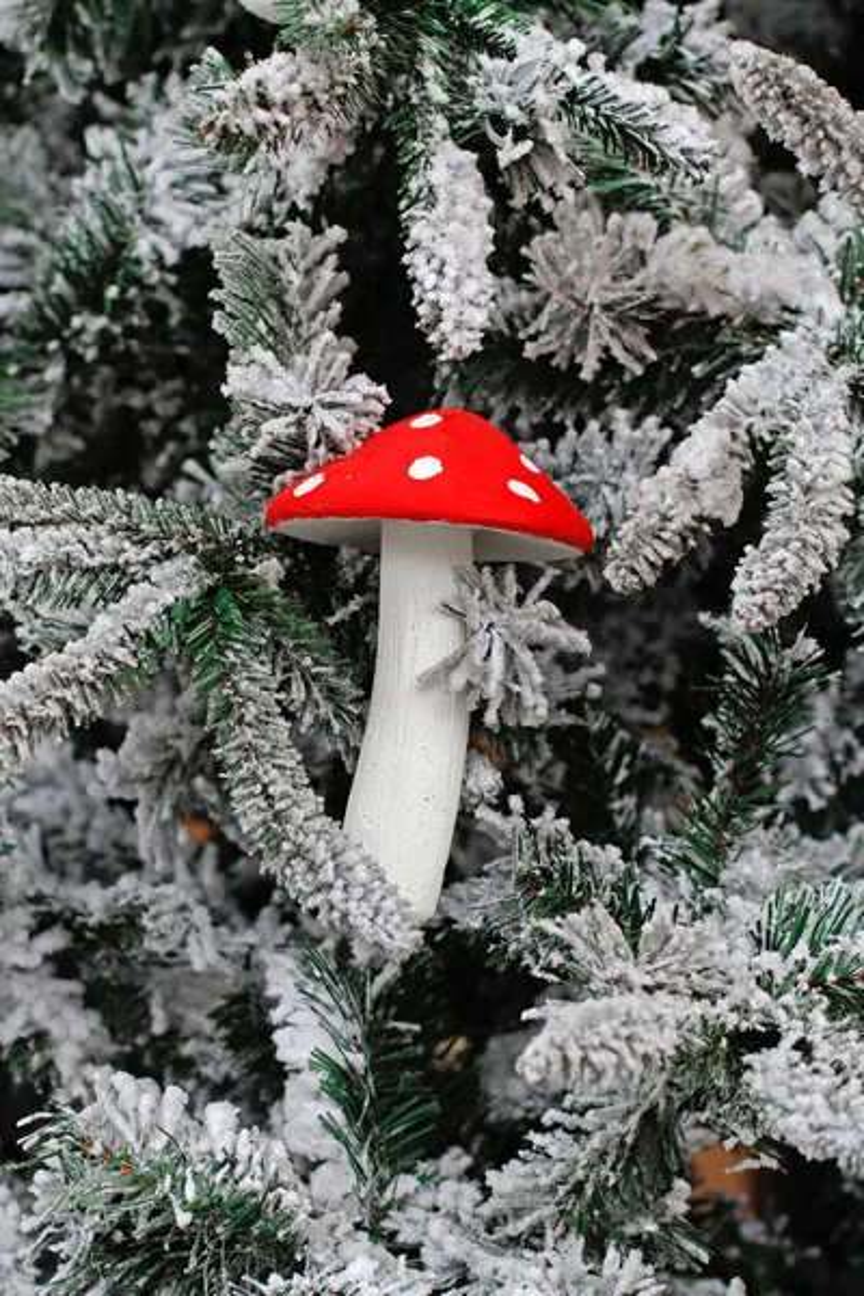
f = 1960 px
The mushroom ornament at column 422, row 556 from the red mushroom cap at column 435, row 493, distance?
4 cm
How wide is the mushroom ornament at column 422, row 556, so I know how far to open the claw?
10 cm
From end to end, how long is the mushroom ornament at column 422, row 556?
15 cm
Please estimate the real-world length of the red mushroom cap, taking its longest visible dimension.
9 cm
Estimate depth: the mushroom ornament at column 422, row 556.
63 cm
